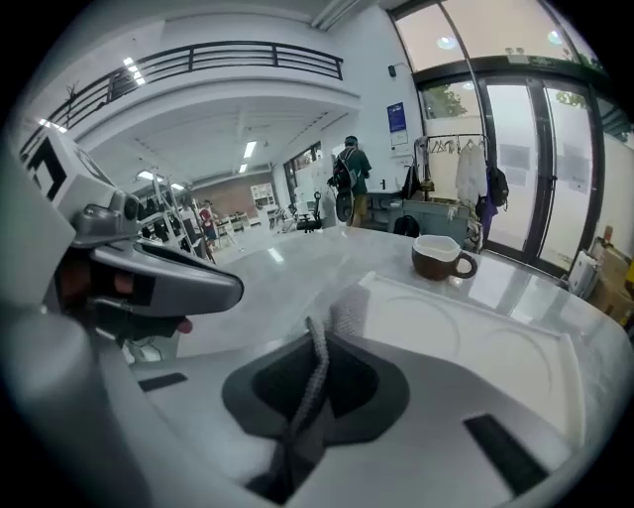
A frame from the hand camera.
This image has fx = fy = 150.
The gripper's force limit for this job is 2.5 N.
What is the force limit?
The force limit is 2.5 N.
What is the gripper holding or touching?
A gray, cord-like woven item appears to be at the gripper's opening, but whether it is held is unclear.
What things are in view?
Brown cup, white tray, table, person, hanging clothes, glass doors, railing.
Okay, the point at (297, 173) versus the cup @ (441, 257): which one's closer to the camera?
Between the point at (297, 173) and the cup @ (441, 257), the one more in the foreground is the cup @ (441, 257).
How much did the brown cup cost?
Can't tell from the photo.
